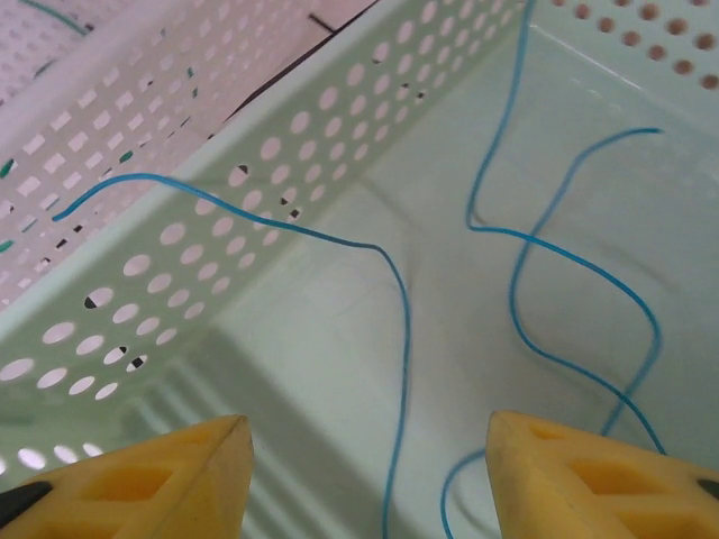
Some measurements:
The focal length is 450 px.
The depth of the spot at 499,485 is 3.4 in.
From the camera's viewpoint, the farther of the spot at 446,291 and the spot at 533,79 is the spot at 533,79.
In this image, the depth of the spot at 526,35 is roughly 9.9 in.
